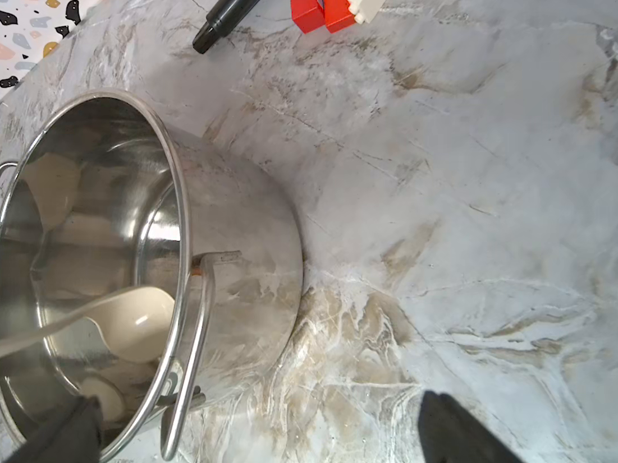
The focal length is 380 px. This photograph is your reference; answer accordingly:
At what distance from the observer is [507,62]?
0.997 ft

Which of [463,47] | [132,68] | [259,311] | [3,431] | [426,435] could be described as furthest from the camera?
[3,431]

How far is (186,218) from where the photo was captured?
0.215 metres

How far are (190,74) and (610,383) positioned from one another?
0.482 meters

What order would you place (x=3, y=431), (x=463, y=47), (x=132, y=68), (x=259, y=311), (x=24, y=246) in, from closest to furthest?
(x=259, y=311) < (x=463, y=47) < (x=24, y=246) < (x=132, y=68) < (x=3, y=431)

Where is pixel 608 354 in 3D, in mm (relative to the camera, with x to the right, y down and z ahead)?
(187, 71, 270)

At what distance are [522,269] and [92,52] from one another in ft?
2.173

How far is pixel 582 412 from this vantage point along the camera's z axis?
0.274m

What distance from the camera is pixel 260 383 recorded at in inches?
14.86

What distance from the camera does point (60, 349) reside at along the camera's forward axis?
349 millimetres

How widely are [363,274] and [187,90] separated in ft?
1.031

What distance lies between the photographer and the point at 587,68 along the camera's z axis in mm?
282

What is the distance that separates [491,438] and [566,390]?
0.786ft

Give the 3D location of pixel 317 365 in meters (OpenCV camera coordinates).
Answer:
(0.006, 0.111, 0.355)

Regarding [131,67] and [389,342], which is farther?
[131,67]

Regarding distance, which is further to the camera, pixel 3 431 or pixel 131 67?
pixel 3 431

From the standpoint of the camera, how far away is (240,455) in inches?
15.04

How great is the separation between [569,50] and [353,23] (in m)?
0.176

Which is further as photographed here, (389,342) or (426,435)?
(389,342)

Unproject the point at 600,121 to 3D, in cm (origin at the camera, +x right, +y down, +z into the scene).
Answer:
(19.6, -7.1, 27.8)

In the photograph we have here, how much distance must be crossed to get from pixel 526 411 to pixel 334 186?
21.0 centimetres

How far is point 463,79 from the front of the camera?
0.317m

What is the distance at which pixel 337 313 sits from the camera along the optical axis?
0.350 m
